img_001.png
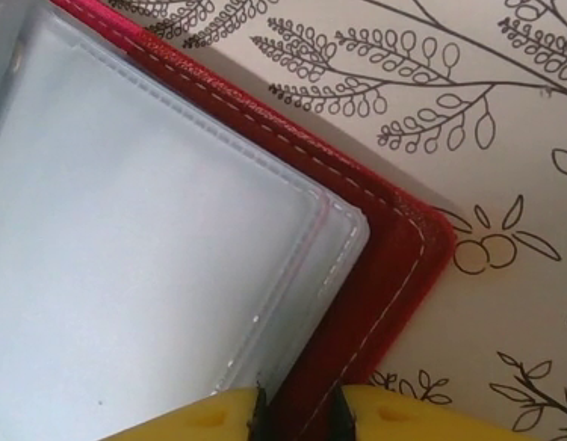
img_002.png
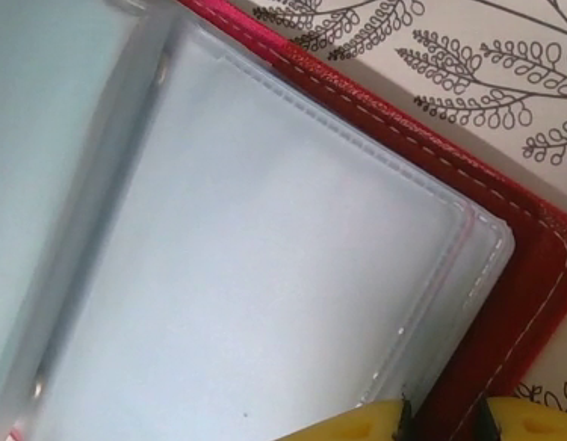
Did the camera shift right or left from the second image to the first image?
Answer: right
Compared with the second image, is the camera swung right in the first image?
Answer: yes
